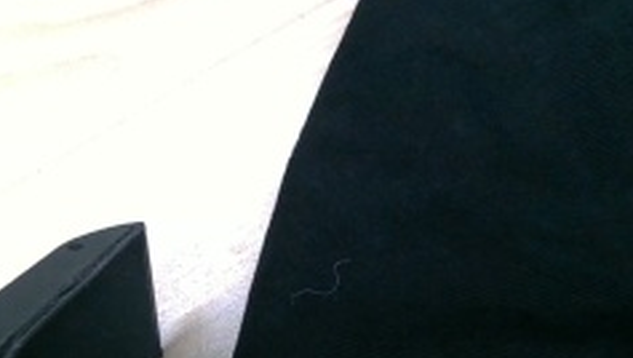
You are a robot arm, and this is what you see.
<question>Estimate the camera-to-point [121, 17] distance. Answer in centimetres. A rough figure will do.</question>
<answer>15</answer>
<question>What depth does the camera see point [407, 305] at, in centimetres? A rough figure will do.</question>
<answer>9</answer>
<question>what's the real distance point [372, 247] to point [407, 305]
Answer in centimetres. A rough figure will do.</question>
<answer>1</answer>
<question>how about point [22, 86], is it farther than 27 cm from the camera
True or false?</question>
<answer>false</answer>
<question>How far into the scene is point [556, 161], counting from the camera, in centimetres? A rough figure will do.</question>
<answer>10</answer>
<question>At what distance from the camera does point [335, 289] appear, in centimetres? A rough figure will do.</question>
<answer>9</answer>
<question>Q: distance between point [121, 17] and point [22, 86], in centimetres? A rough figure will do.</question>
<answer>3</answer>
